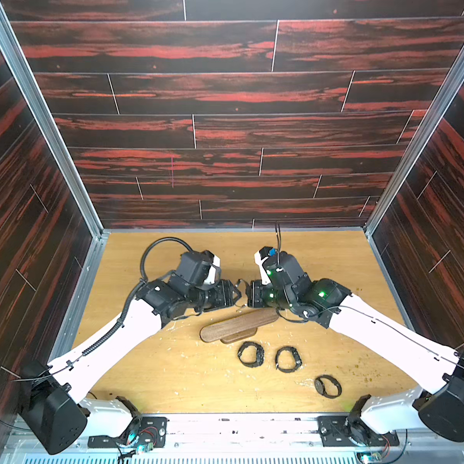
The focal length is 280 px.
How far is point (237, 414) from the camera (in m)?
0.791
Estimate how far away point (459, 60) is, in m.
0.751
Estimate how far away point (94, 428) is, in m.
0.535
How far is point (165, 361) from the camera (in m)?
0.887
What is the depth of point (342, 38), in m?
0.719
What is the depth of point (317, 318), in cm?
52.0
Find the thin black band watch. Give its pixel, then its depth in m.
(319, 386), 0.808 m
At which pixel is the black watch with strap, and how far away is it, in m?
(299, 362), 0.838 m
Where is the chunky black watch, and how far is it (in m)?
(260, 358), 0.840 m
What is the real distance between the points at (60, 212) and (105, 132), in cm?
31.9
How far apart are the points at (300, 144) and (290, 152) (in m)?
0.039
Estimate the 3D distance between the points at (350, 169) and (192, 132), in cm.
57.7
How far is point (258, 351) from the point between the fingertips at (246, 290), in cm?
21.3
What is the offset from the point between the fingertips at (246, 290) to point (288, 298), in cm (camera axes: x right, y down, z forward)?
6.3, -0.7, -20.5
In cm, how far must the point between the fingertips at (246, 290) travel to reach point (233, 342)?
22.8
